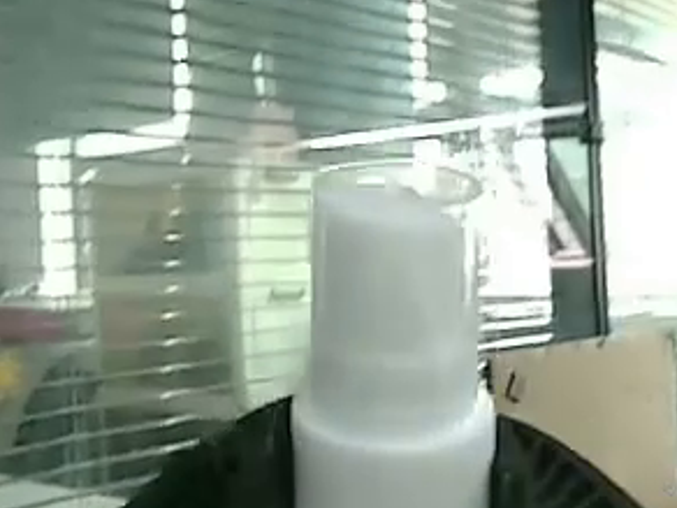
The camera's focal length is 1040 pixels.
1. What's the straight distance from the point at (x=186, y=272) over to the point at (x=156, y=144) (cm)?
about 10.8 centimetres
2. Tell me which of the point at (x=555, y=119) and the point at (x=45, y=242) is more distant from the lens.
the point at (x=555, y=119)
3. From where this photo was taken, how far away is the point at (x=133, y=321) (cm)?
about 85.7 centimetres
4. Along the viewing direction, how far away is the point at (x=156, y=144) (cm)?
about 87.1 centimetres
